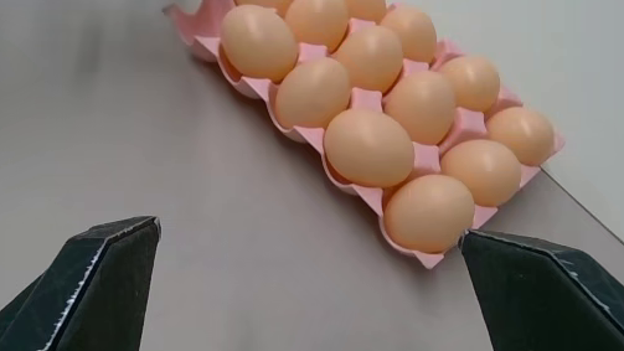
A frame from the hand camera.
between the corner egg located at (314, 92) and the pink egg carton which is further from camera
The pink egg carton.
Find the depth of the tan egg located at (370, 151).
250 mm.
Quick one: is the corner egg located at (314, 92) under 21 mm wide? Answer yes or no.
No.
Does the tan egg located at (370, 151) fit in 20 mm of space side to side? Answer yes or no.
No.
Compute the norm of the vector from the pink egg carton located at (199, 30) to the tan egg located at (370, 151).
156 mm.
